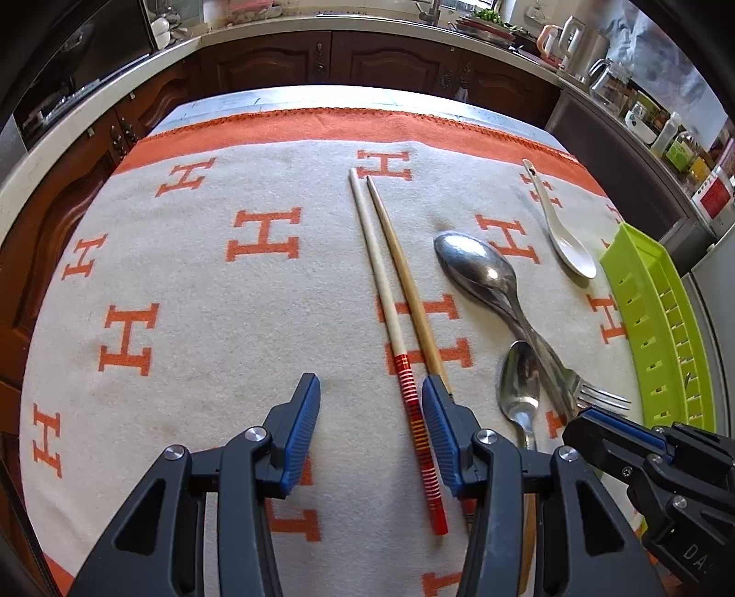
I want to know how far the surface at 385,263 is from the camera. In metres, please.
0.164 m
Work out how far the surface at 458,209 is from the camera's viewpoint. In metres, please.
0.196 m
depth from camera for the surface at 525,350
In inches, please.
5.4 in
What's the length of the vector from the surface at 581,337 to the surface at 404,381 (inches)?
5.4 in
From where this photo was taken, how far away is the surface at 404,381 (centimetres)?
13.1 cm
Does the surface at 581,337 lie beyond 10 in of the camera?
No
